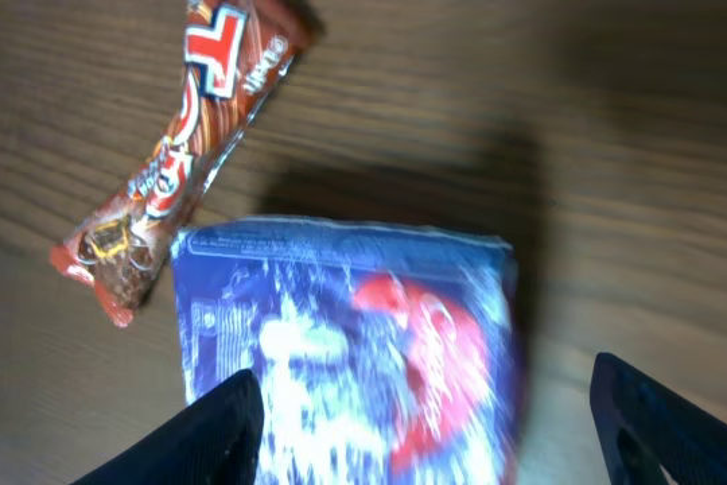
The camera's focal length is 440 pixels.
lateral correction for the purple packet at column 354, row 309: Left
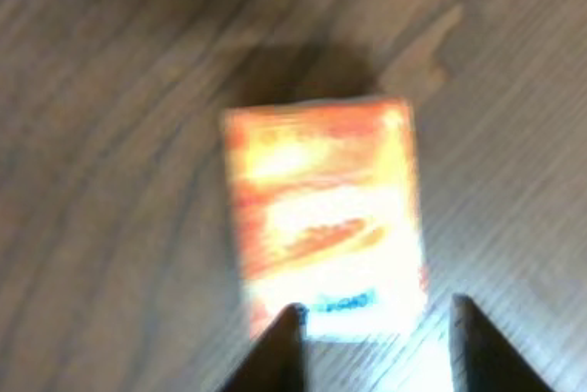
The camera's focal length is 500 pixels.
lateral correction for the orange-edged packet: Left
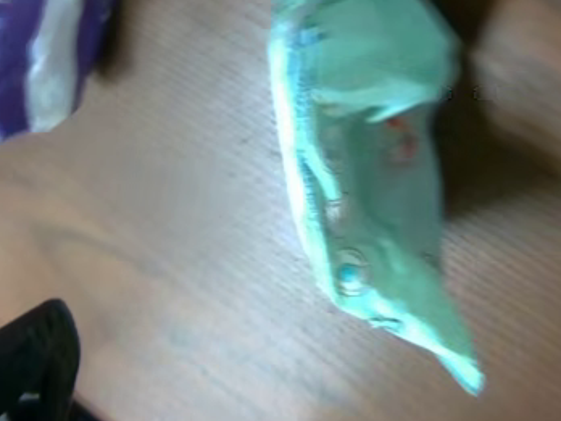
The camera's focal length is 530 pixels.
lateral correction for the teal packet: Right
